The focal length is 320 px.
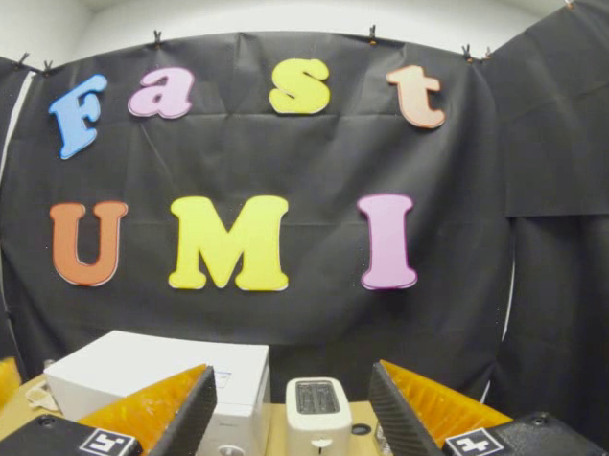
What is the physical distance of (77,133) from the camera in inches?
30.49

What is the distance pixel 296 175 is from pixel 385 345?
0.631 m

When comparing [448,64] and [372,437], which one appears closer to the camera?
[372,437]

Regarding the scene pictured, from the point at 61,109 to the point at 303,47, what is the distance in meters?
0.908

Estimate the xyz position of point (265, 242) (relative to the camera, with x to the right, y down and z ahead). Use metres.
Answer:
(-0.112, 0.048, 0.873)

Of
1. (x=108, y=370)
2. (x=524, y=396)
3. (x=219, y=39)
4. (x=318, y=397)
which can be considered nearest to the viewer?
(x=108, y=370)

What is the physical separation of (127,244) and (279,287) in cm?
47.9

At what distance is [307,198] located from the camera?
0.898 meters

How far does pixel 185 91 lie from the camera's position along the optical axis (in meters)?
0.884

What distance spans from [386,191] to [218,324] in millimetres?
666

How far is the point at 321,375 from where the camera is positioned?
0.805 m

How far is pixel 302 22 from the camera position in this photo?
3.112ft

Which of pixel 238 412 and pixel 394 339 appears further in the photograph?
pixel 394 339

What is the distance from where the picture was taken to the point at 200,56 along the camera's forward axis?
90.1cm

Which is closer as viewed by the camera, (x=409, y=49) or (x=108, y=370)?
(x=108, y=370)

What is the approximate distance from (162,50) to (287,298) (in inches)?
42.63

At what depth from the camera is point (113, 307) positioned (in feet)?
2.511

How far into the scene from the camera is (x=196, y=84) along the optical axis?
2.932ft

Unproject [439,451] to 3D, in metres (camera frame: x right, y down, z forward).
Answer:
(0.043, 0.074, 0.062)

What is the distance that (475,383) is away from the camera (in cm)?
83.3

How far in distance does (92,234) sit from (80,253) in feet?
0.269

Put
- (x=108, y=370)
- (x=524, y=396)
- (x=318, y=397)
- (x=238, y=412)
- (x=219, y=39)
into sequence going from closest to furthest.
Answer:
(x=238, y=412) < (x=108, y=370) < (x=318, y=397) < (x=524, y=396) < (x=219, y=39)

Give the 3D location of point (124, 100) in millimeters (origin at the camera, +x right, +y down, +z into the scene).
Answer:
(-595, -508, 825)
